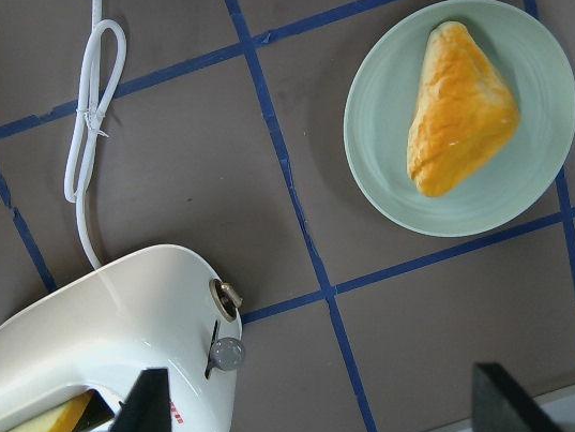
[request] Determine whether the lever at (226, 353) is within 0.27 meters of the end-effector fingertips. True or false?
[reply] True
